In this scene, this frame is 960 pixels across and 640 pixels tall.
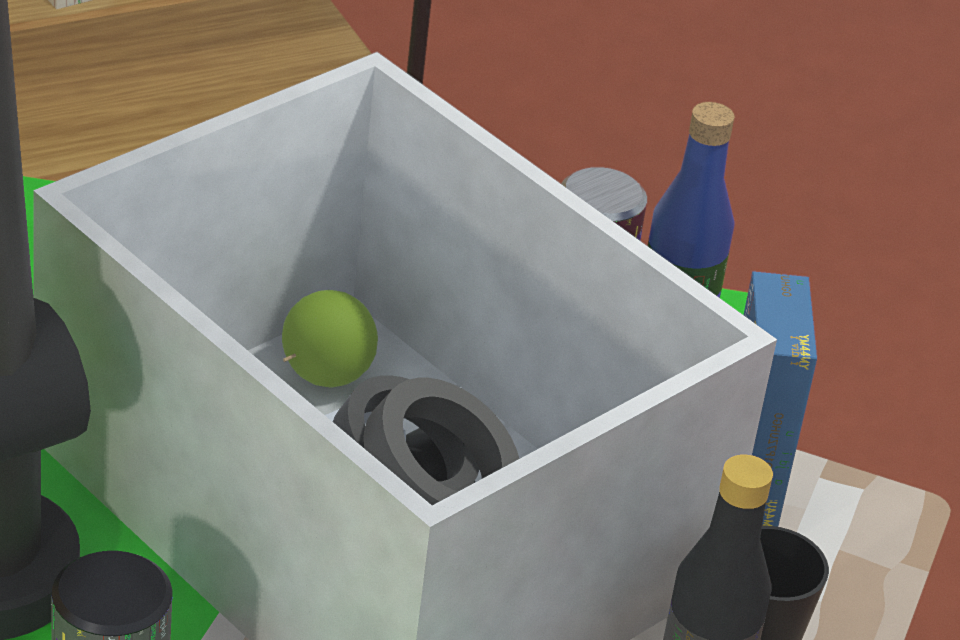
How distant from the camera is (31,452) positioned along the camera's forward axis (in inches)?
69.01

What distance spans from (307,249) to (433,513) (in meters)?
0.465

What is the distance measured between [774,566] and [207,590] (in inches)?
14.98

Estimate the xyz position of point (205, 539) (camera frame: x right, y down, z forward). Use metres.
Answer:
(-0.182, 0.145, 1.822)

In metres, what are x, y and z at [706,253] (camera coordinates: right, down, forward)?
(0.165, -0.048, 1.999)

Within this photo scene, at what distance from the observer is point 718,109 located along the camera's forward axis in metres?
1.962

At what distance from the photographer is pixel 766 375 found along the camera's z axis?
1.796 meters

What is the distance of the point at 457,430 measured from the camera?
1829 millimetres

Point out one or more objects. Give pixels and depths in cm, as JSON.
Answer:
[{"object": "bottle", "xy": [726, 563], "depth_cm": 168.3}]

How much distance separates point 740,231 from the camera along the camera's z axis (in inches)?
137.89

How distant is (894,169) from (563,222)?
1837 millimetres

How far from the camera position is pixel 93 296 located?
181.5 centimetres

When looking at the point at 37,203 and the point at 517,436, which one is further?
the point at 517,436

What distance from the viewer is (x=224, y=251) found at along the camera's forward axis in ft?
6.478

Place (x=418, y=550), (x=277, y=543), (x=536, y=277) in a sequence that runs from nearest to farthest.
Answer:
(x=418, y=550) → (x=277, y=543) → (x=536, y=277)

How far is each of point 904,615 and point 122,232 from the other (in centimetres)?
60.2

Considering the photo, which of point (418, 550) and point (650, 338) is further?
point (650, 338)

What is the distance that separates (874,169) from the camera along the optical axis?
3.641 meters
